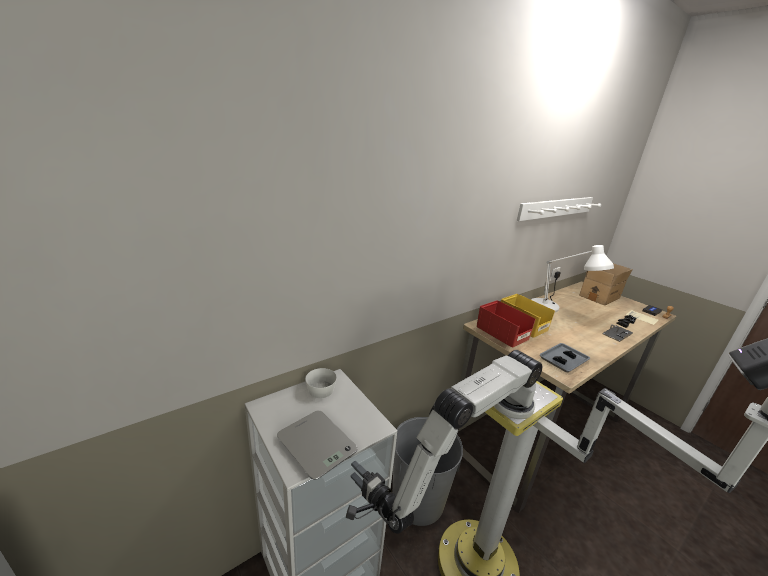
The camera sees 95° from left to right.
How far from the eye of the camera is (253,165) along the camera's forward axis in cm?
97.5

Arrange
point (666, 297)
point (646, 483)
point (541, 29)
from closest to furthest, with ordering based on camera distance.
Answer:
point (541, 29) → point (646, 483) → point (666, 297)

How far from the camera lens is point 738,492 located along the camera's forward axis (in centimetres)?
209.0

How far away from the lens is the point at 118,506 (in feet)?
3.668

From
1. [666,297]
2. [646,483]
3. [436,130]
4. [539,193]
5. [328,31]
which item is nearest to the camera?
[328,31]

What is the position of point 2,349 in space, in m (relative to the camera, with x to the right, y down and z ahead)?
(-0.872, 0.141, 0.806)

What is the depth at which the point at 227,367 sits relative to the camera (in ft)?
3.809

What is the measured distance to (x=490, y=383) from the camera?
0.957 m

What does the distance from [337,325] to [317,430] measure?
0.394m

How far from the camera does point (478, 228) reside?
5.470ft

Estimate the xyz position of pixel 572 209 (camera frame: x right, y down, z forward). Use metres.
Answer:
(1.123, -0.468, 2.099)

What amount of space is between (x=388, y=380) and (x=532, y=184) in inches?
48.10

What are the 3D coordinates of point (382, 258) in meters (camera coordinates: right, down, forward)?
(-0.006, -0.116, 1.382)

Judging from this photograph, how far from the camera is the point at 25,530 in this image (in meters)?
0.981

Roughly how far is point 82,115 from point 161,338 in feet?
1.871

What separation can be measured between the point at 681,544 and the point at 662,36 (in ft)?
8.982

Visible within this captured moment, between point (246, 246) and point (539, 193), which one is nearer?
point (246, 246)

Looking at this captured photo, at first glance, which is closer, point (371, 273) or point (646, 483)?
point (371, 273)

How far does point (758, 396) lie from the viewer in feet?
7.171

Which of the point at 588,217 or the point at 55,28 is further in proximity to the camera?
the point at 588,217

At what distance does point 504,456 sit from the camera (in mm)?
1332

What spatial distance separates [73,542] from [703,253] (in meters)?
3.382

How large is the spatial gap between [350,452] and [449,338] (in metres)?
0.946
